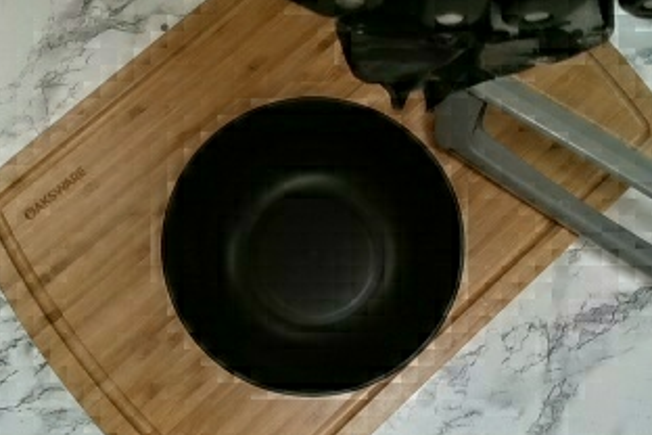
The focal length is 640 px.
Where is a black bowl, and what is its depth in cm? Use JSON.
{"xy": [312, 224], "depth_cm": 42.2}
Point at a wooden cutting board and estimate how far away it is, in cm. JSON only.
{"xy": [65, 210], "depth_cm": 43.5}
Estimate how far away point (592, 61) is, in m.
0.45
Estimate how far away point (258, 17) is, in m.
0.46
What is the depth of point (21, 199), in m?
0.44
